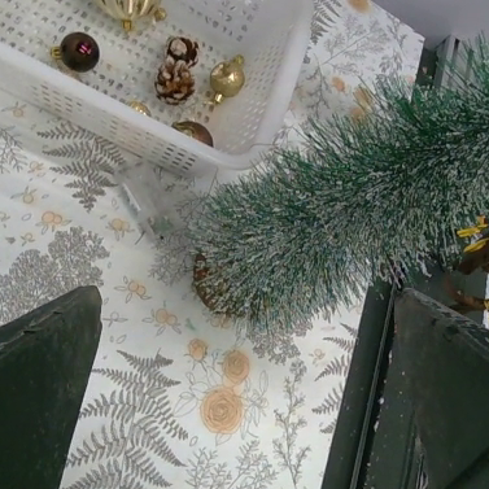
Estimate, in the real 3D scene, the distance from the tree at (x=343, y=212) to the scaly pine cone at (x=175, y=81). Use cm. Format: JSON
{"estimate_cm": 27.6}
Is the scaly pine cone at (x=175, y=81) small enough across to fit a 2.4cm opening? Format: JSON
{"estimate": false}
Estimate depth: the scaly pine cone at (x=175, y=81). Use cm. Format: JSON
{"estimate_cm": 50.7}
